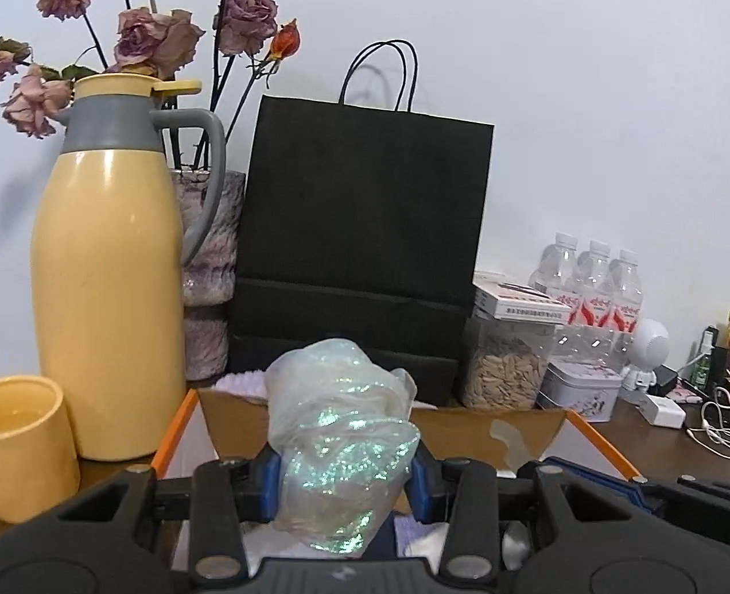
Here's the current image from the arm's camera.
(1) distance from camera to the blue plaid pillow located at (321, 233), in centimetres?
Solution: No blue plaid pillow in view
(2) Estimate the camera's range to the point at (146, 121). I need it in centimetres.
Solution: 27.9 cm
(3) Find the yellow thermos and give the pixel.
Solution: (109, 300)
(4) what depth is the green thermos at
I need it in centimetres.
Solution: Not in view
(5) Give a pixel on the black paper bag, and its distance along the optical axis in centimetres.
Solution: (361, 248), 44.4 cm
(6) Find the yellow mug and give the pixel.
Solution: (6, 449)
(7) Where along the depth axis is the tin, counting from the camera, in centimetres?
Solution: 47.1 cm
